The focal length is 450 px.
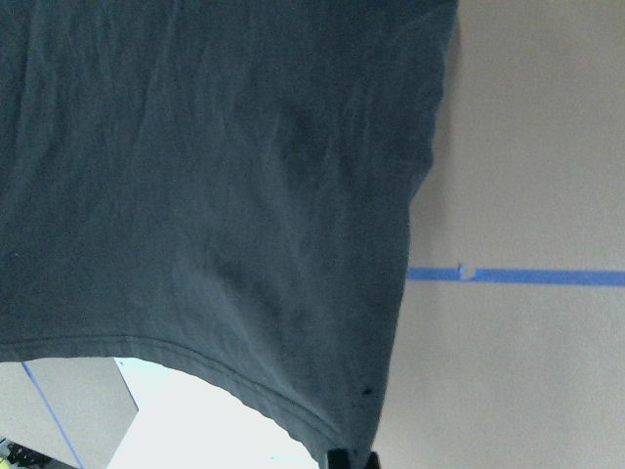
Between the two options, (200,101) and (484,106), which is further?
(200,101)

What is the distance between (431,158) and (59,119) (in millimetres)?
299

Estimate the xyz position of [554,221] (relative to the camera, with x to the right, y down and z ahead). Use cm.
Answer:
(13.8, -0.7, 25.8)

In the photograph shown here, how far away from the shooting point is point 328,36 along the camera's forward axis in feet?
0.857

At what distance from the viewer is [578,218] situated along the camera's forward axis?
0.252m

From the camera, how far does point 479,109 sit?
248mm

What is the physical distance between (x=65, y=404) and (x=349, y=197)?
587 mm

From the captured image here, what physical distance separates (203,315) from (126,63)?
0.636 feet

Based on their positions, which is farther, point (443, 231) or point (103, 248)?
point (103, 248)

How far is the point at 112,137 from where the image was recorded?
0.351 metres

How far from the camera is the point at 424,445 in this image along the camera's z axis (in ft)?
1.291

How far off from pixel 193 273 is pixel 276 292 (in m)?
0.078

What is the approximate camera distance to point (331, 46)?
0.263m

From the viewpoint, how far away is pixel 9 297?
1.327 ft

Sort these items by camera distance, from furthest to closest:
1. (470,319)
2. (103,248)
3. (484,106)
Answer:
1. (103,248)
2. (470,319)
3. (484,106)

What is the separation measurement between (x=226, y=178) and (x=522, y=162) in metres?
0.189

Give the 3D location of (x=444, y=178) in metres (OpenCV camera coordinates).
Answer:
(0.080, -0.033, 0.275)

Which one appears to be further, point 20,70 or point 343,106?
point 20,70

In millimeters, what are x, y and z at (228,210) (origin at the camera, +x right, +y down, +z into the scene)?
(-61, -16, 319)

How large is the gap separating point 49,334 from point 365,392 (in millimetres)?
322

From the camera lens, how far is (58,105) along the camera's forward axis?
0.365 metres

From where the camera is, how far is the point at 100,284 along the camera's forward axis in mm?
376

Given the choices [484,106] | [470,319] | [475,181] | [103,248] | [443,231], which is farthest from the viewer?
[103,248]
